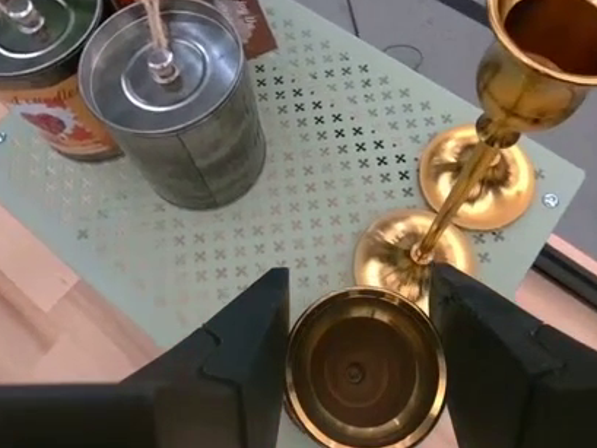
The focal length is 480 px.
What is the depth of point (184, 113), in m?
0.21
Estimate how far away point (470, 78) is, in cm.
143.1
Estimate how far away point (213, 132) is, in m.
0.22
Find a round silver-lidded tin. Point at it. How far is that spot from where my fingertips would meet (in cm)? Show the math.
Where the fingertips would meet: at (359, 287), depth ≈ 10.9 cm
Round silver-lidded tin: at (181, 120), depth ≈ 20.6 cm
Ahead = object depth - fingertip depth = 20.6 - 10.9 = 9.7 cm
Right of the fingertips ≈ -6.8 cm
Down from the fingertips ≈ -5.6 cm
Distance = √(ahead² + right² + down²) = √(9.7² + (-6.8)² + (-5.6)²) = 13.1 cm
